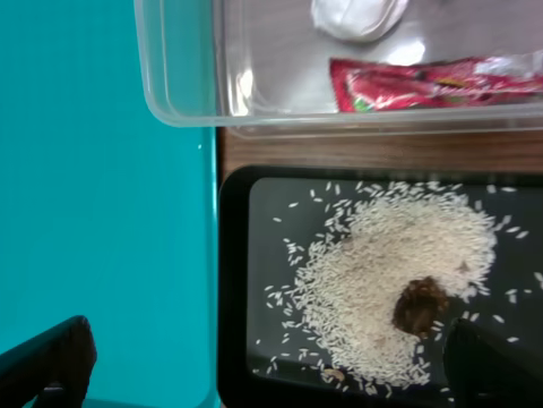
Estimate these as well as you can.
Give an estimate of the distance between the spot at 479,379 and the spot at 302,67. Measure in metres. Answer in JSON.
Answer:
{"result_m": 0.24}
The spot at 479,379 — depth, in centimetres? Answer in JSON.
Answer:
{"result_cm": 8}
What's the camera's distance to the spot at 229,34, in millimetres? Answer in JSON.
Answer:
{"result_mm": 282}
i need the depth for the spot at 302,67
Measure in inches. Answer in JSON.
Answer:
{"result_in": 11}
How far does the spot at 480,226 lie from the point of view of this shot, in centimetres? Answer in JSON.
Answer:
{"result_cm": 25}
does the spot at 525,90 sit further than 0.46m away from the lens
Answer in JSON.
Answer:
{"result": false}
